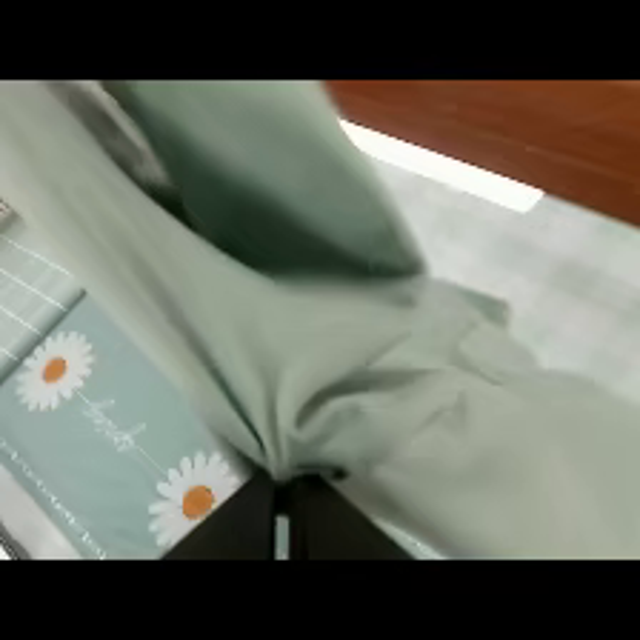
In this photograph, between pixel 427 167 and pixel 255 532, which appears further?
pixel 427 167

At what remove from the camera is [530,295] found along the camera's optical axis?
667 mm

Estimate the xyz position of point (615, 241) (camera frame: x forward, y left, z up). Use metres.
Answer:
(0.662, -0.340, 0.115)

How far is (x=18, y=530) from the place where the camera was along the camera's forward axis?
776mm

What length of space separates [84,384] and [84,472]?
0.122 metres

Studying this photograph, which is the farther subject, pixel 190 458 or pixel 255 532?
pixel 190 458

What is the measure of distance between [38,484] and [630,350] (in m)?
0.666

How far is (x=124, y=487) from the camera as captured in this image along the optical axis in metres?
0.752

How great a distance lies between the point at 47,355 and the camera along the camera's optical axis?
35.04 inches

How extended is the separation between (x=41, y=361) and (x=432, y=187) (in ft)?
1.827

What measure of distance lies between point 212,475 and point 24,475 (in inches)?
10.28

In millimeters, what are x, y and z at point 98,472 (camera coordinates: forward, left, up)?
(774, 212, -139)

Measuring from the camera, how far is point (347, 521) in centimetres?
15.0

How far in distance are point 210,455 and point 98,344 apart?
0.246 m

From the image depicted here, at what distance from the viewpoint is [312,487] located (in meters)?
0.174

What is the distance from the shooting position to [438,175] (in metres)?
0.780

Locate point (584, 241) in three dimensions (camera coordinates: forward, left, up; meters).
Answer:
(0.673, -0.314, 0.117)

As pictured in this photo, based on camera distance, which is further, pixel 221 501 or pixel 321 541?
pixel 221 501

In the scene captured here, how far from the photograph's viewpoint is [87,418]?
0.818 metres

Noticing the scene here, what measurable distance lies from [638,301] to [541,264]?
9.8cm

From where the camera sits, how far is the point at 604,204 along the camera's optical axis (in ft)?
2.269
